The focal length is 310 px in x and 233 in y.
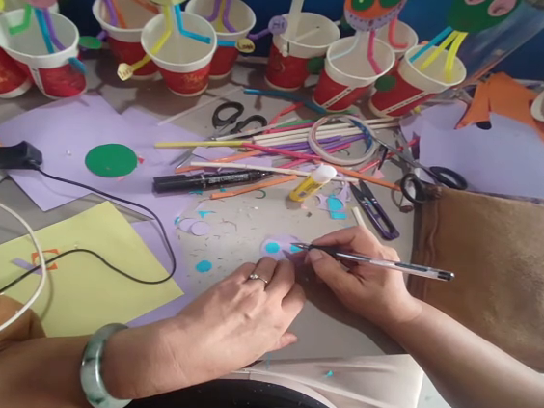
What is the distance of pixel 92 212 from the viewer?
0.951ft

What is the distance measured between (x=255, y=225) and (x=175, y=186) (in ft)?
0.339

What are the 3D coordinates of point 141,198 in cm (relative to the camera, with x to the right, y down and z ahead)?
(-14.0, -0.8, 31.2)

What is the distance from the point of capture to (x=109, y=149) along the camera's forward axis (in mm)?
327

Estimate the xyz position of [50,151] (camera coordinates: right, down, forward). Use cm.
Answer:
(-23.6, -7.5, 30.3)

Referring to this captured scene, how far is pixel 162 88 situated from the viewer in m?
0.389

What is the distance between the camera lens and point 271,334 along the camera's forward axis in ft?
0.735

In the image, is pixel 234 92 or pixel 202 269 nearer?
pixel 202 269

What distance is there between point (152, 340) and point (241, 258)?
0.147 meters

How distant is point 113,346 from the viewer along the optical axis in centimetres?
17.4

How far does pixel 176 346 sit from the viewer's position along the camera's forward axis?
0.179m

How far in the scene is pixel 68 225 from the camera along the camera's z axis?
27.9 centimetres

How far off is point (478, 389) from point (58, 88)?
55.2 centimetres

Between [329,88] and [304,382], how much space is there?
0.498 m

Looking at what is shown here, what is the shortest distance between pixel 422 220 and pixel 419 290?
0.106 meters

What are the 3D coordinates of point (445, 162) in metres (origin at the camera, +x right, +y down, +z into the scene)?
(0.210, -0.065, 0.432)

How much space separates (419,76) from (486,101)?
0.183m

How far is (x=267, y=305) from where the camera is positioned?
232mm

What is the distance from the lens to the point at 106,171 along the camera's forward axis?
314 millimetres
